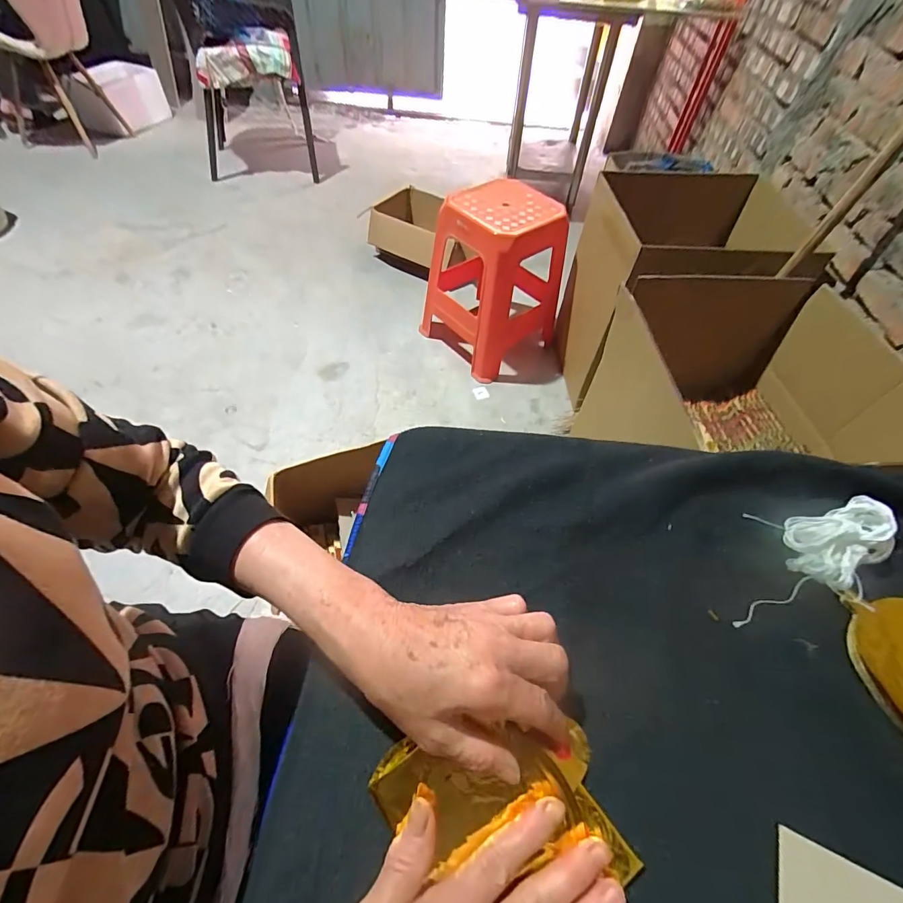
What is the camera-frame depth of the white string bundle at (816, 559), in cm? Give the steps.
Edges: (733, 626), (890, 508)
Physical span parallel to the image plane ≈ 16.2 cm
Apparent span = √((890 - 733)² + (626 - 508)²) = 196 px
Focal length ≈ 420 px
Depth = focal length × physical span / apparent span = 420 × 16.2 / 196 = 34.7 cm
